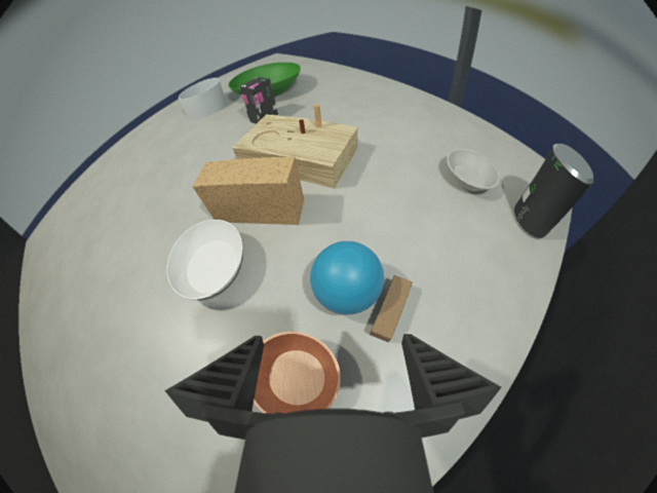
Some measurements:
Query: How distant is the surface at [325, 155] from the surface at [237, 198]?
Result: 12.2 cm.
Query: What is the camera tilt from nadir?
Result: 31°.
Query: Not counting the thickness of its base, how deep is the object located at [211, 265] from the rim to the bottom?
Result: 2.3 cm.
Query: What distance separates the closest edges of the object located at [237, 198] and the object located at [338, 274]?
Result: 6.7 cm.
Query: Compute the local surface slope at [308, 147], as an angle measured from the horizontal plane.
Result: 0°.
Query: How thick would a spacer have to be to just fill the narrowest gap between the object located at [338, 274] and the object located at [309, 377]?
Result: 2.6 cm.
